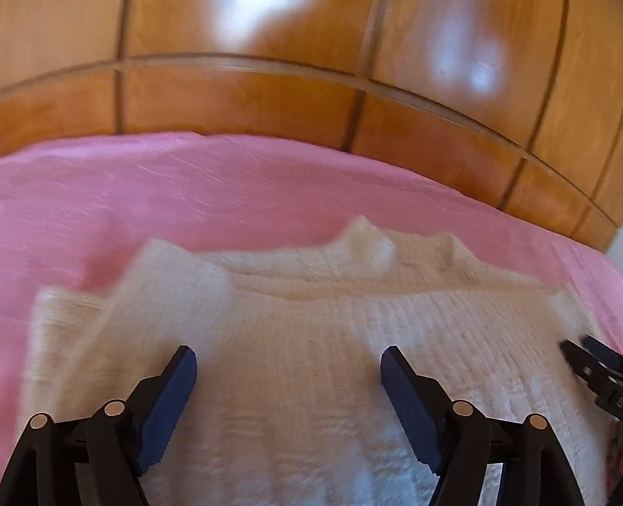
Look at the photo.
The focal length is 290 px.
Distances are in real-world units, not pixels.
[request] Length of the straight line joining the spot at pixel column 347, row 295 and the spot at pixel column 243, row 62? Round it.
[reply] 39 cm.
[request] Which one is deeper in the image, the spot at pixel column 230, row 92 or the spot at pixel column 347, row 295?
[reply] The spot at pixel column 230, row 92.
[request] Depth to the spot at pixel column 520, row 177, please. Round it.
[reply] 48 cm.
